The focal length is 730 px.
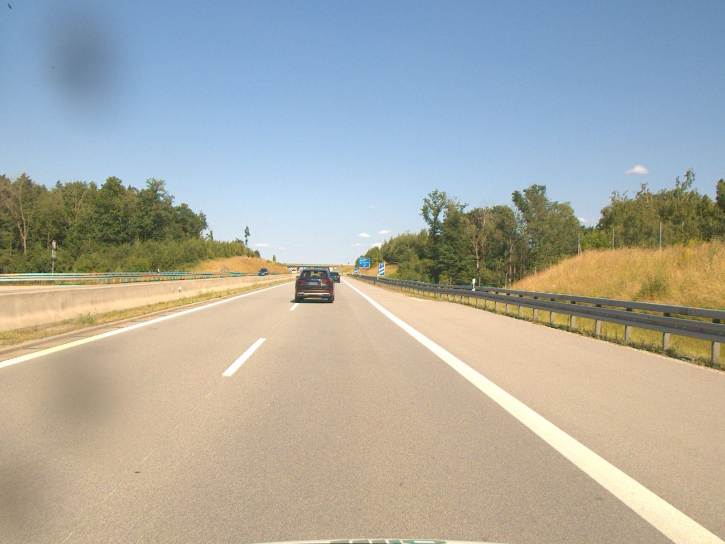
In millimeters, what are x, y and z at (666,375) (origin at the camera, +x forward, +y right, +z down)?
(11250, 4630, 1507)

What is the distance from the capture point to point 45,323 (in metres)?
17.4

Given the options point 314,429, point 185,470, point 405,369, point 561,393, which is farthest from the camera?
point 405,369

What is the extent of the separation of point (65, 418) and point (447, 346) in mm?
9222

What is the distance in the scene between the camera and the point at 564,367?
12.1 metres

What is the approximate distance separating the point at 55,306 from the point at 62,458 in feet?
44.1

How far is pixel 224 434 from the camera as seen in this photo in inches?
269

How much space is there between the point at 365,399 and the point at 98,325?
40.3ft

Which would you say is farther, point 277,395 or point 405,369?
point 405,369

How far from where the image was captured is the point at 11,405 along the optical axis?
808 centimetres

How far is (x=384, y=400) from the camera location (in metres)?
8.83

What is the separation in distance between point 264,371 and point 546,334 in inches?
381

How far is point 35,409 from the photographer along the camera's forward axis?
7953 millimetres

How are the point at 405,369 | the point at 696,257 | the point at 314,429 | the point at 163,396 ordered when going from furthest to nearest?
1. the point at 696,257
2. the point at 405,369
3. the point at 163,396
4. the point at 314,429

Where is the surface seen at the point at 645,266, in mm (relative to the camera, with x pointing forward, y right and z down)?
(28079, 10783, -193)

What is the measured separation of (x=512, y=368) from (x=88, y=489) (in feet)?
26.8

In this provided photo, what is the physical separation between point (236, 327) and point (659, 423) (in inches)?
532

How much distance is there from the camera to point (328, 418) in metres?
7.60

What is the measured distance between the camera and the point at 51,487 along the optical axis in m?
5.11

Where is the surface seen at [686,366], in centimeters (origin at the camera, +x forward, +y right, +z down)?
(1237, 543, 151)

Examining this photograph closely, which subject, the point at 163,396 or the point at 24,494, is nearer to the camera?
the point at 24,494

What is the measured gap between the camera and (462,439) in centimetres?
687

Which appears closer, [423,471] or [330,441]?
[423,471]
